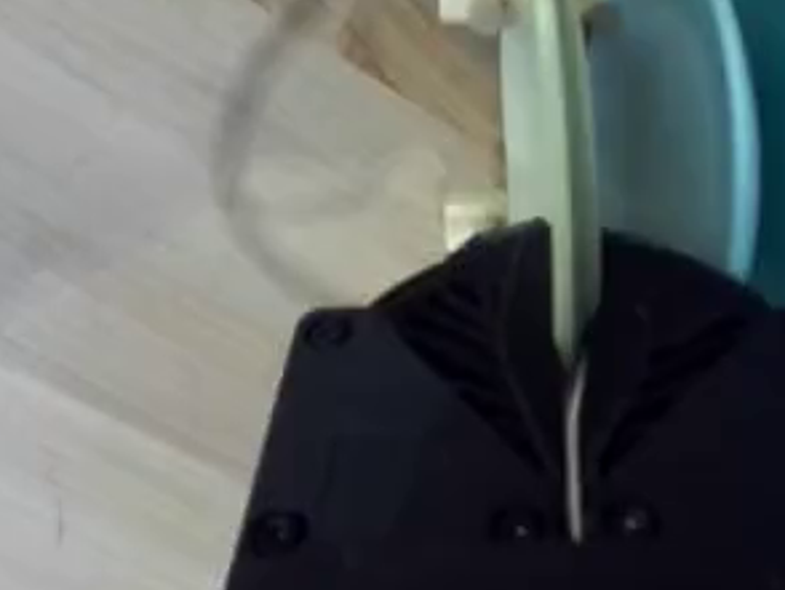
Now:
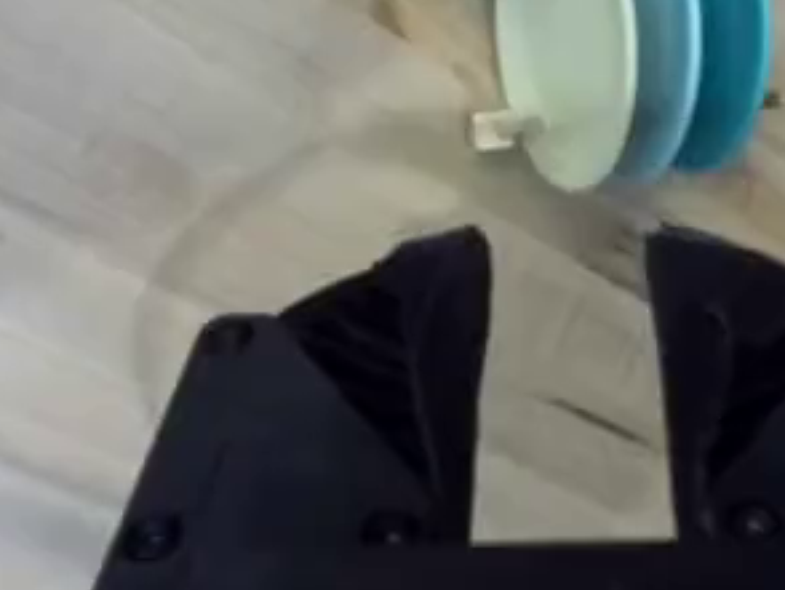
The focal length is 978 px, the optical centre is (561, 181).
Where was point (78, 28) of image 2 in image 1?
out of view
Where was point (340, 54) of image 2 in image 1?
[298, 103]
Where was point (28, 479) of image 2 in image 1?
out of view
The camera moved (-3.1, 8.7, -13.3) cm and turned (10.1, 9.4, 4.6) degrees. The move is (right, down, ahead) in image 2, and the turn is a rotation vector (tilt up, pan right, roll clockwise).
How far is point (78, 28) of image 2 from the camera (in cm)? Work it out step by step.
Match in image 1: out of view, so can't triangulate
Depth ≈ 37.7 cm
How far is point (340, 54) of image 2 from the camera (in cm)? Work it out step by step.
Match in image 1: (298, 103)
Lens distortion: small
With the camera's turn undone = (298, 103) rotated by (-10.1, -9.4, -4.6) degrees = (116, 306)
Disparity in y = 306 - 54 = 252 px
Pixels from centre = 306 - 181 = 125 px
Depth = (focal length * move down - pixels from centre * move ahead) / disparity = (978 * 8.7 - 125 * (-13.3)) / 252 = (8508.6 - (-1662.5)) / 252 = 10171.1 / 252 = 40.4 cm
